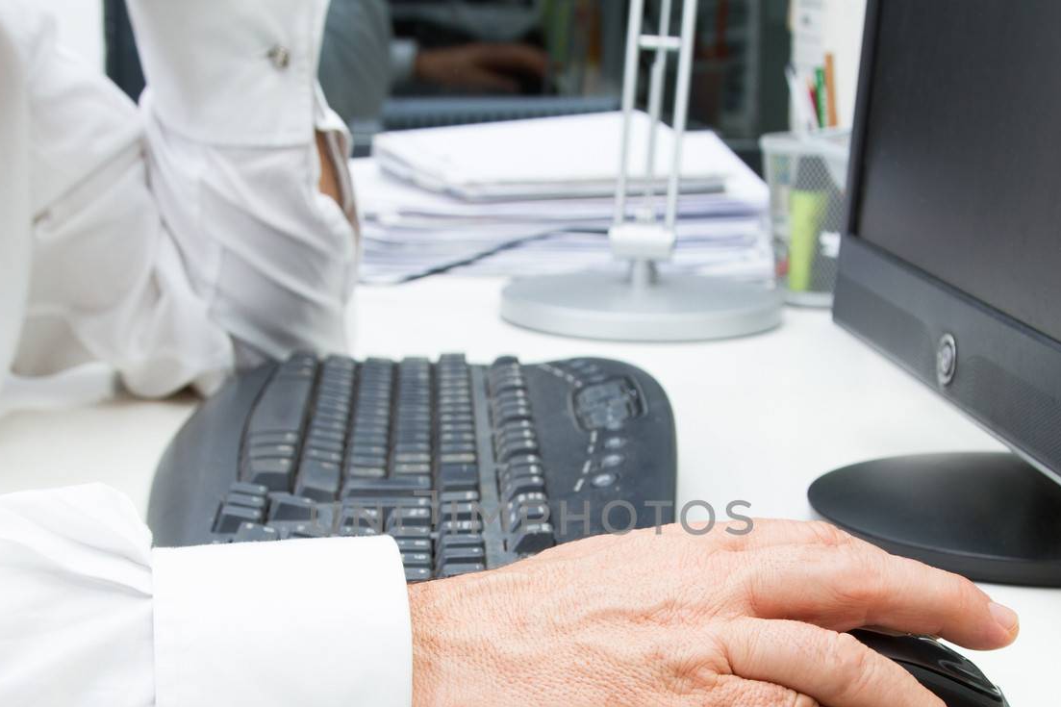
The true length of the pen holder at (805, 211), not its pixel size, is 98 mm.
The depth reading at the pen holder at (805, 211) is 1219 mm.
